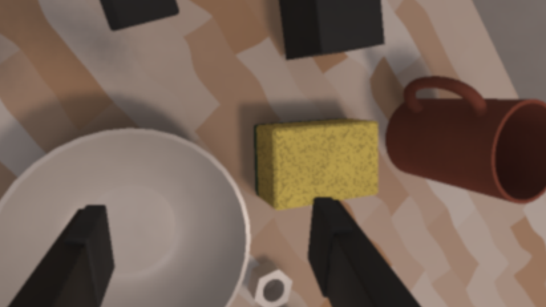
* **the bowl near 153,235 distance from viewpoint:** 9.8 inches
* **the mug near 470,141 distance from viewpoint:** 10.5 inches
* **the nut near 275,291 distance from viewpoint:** 12.0 inches
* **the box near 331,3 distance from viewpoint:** 8.9 inches
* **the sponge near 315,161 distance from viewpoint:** 10.2 inches
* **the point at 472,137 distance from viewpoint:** 10.4 inches
